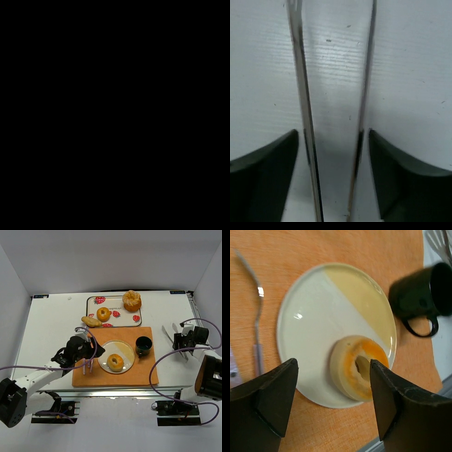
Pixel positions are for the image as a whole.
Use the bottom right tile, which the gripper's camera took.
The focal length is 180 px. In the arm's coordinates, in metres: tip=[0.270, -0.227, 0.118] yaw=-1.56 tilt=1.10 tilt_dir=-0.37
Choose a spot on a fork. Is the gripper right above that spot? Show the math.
Fork: at (256, 332)
Spot straight below the gripper: (291, 361)
Offset right in the image ≈ -0.042 m
Offset up in the image ≈ 0.032 m
Image right, in the arm's axes = (cos(yaw), sin(yaw)) = (cos(-1.56), sin(-1.56)) = (0.011, -1.000)
Image up, in the arm's axes = (-sin(yaw), cos(yaw)) = (1.000, 0.011)
Move = offset right × image right + offset up × image up = -0.042 × (0.011, -1.000) + 0.032 × (1.000, 0.011) = (0.032, 0.042) m
New position = tip + move = (0.270, -0.227) + (0.032, 0.042) = (0.302, -0.185) m
Distance to move = √(0.032² + 0.042²) = 0.053 m
Lined up (within 0.02 m)? 0.053 ≥ 0.02, so no
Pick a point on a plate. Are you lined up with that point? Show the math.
Plate: at (316, 308)
Spot straight below the gripper: (291, 361)
Offset right in the image ≈ 0.031 m
Offset up in the image ≈ 0.071 m
Image right, in the arm's axes = (cos(yaw), sin(yaw)) = (cos(-1.56), sin(-1.56)) = (0.011, -1.000)
Image up, in the arm's axes = (-sin(yaw), cos(yaw)) = (1.000, 0.011)
Move = offset right × image right + offset up × image up = 0.031 × (0.011, -1.000) + 0.071 × (1.000, 0.011) = (0.071, -0.030) m
New position = tip + move = (0.270, -0.227) + (0.071, -0.030) = (0.341, -0.257) m
Distance to move = √(0.071² + (-0.030)²) = 0.077 m
Lined up (within 0.02 m)? 0.077 ≥ 0.02, so no
